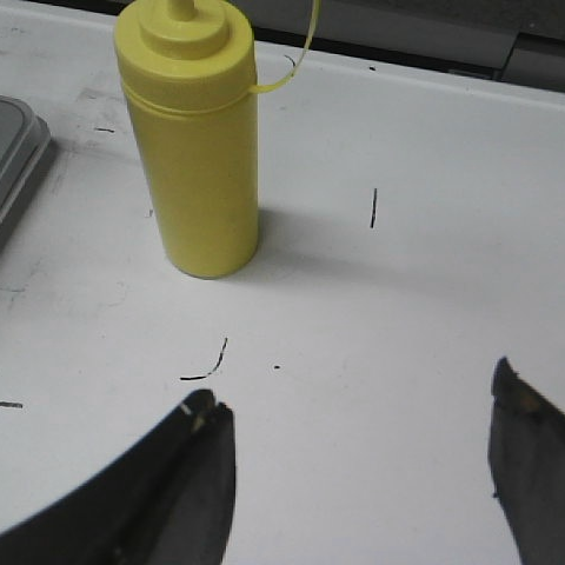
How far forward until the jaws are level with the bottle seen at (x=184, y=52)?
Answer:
about 16.4 cm
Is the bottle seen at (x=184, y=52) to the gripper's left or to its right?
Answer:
left
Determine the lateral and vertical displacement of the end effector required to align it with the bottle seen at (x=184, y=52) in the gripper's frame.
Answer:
left: 7.3 cm; up: 7.0 cm
